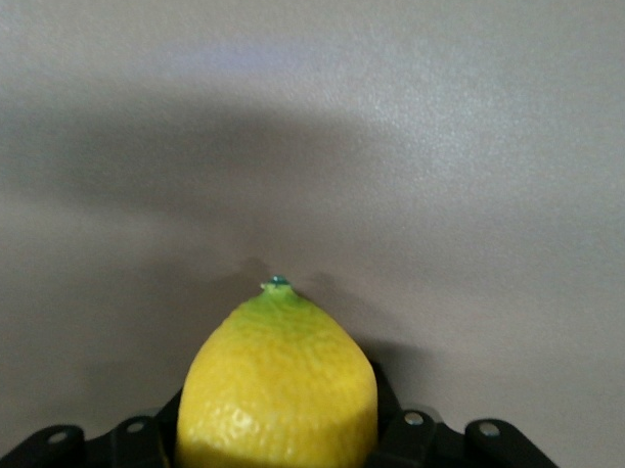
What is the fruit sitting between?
The black gripper fingers.

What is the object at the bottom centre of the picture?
It is a yellow lemon with a greenish tip.

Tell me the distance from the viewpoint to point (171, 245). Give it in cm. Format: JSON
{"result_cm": 13.4}

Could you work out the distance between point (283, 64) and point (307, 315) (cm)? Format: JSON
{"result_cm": 7.7}

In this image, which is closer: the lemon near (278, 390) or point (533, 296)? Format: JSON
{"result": "lemon near (278, 390)"}

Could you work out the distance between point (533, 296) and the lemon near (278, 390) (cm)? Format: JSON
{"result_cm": 9.6}

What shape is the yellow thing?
It is rounded and tapers to a narrow tip at the top.

